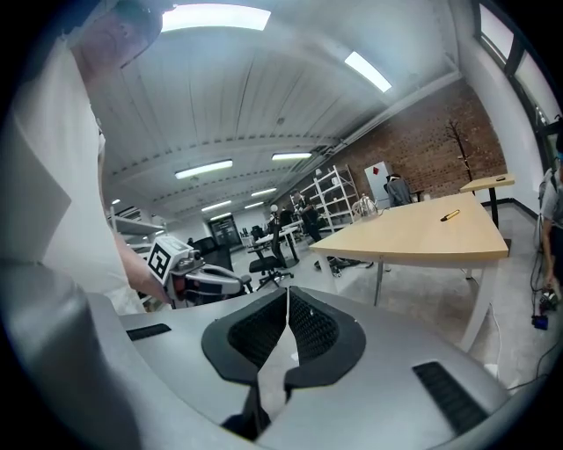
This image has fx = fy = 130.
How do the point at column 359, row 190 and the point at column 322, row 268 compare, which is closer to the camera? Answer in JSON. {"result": "point at column 322, row 268"}
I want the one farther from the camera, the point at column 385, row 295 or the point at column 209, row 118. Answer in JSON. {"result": "point at column 209, row 118"}
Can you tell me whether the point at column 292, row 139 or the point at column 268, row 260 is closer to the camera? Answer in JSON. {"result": "point at column 268, row 260"}
